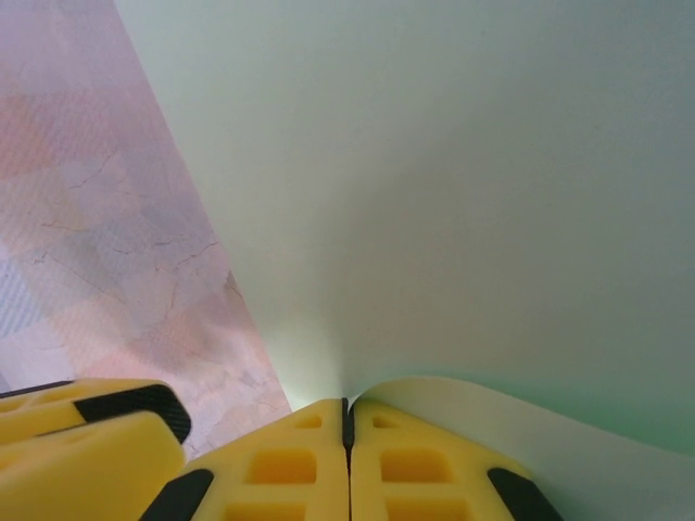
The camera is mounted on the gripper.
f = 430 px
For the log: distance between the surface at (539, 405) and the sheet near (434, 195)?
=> 3.6 centimeters
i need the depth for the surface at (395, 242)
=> 6.7 centimeters
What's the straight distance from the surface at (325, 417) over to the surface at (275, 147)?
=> 5.0 centimeters
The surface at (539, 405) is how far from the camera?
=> 6.4 centimeters
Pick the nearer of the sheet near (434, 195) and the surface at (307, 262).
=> The sheet near (434, 195)
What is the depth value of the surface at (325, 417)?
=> 8.0 centimeters
